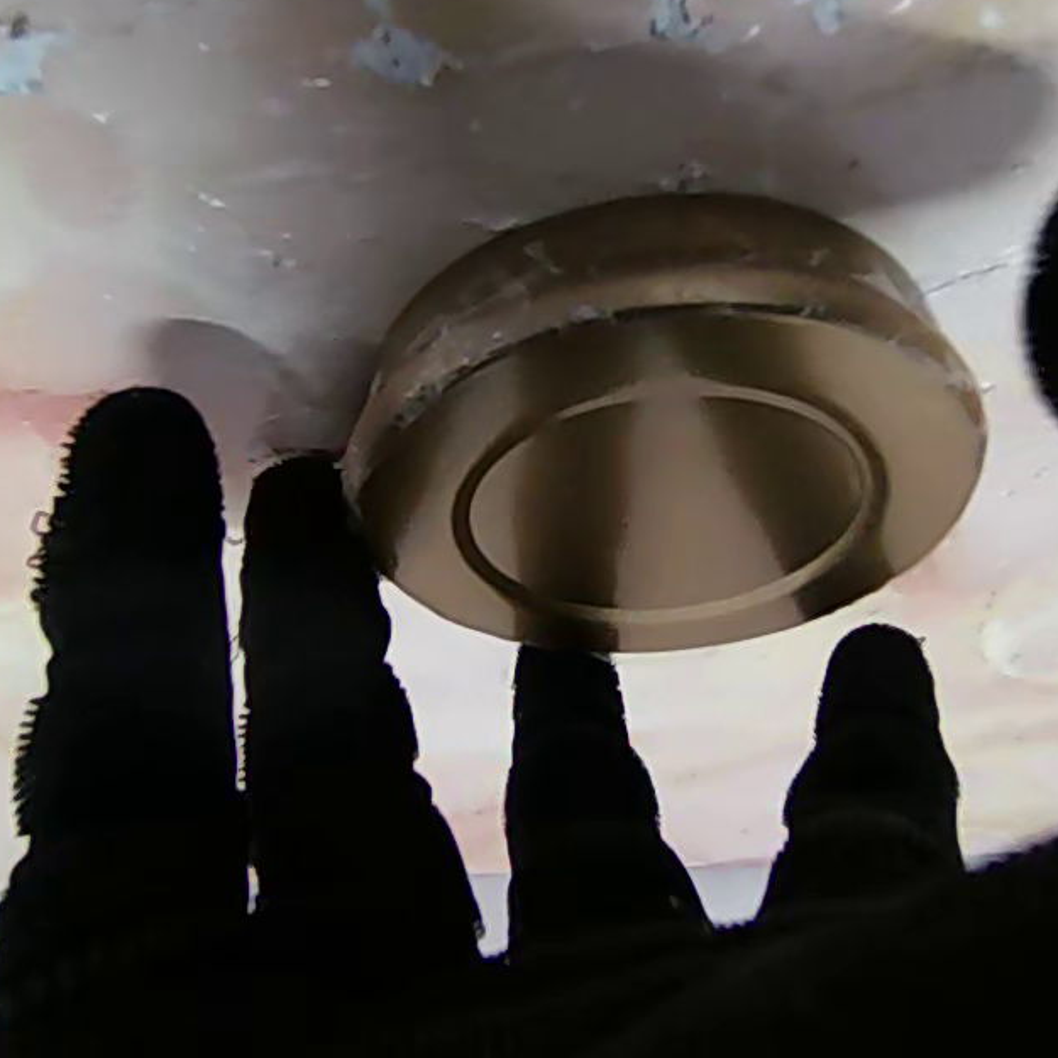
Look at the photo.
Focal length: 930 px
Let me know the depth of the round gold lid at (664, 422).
0.107 meters
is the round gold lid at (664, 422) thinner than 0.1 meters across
Yep
